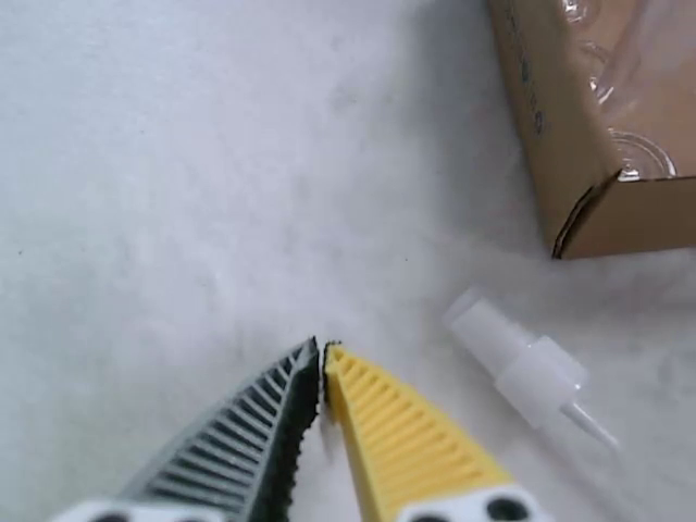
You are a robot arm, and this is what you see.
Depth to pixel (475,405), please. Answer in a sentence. Measured from the camera, pixel (475,405) is 15.5cm away.
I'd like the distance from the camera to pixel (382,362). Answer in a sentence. The depth of pixel (382,362) is 16.2cm.
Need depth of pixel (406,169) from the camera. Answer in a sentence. Pixel (406,169) lies at roughly 19.3cm from the camera.
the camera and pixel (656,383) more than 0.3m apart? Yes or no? No.
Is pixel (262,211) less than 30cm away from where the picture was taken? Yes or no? Yes.
